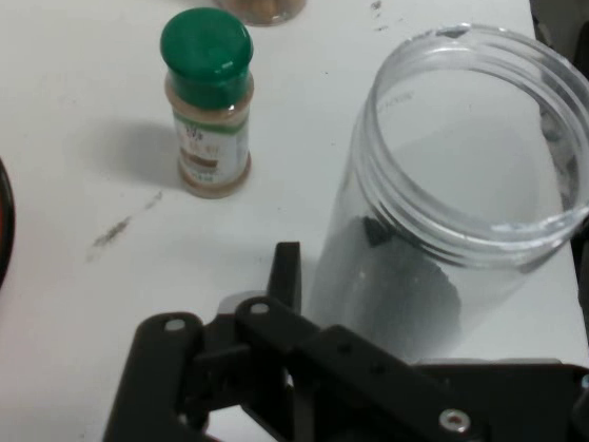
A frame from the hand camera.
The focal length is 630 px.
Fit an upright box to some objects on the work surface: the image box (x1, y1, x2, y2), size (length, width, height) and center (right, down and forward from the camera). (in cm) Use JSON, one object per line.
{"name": "green-capped spice bottle", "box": [160, 7, 254, 198], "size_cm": [3.4, 3.3, 10.1], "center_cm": [-3.8, -4.8, 29.7]}

